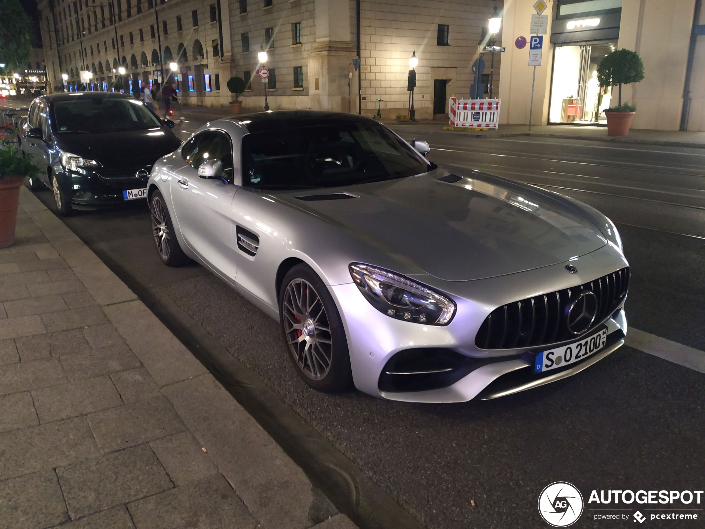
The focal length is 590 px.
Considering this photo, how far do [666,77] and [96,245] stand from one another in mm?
22064

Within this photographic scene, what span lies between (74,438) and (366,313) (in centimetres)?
156

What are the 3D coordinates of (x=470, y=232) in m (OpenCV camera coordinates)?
(0.65, -0.17, 3.26)

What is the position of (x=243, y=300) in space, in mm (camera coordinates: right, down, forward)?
(-916, 301, 4953)

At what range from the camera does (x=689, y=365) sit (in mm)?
3551

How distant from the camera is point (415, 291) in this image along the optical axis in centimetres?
280

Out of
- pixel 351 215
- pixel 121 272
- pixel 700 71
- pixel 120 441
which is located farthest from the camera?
pixel 700 71

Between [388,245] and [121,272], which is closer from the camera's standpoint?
[388,245]

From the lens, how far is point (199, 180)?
15.5 ft

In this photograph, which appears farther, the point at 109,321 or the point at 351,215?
the point at 109,321

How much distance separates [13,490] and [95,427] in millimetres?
517

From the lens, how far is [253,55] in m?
42.9

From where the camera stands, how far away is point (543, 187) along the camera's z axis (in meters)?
9.62

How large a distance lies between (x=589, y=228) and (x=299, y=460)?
7.15 feet

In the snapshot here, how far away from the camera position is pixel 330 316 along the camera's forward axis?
10.1ft

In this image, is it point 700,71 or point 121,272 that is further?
point 700,71

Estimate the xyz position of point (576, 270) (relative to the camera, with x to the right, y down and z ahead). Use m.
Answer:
(1.15, 0.03, 3.02)

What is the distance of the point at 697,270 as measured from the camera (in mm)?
5359

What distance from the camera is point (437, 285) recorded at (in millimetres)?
2785

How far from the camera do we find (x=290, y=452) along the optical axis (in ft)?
9.59

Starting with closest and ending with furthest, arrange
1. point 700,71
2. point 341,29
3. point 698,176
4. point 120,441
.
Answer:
1. point 120,441
2. point 698,176
3. point 700,71
4. point 341,29

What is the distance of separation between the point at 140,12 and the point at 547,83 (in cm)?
4887

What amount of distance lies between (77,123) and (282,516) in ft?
25.8
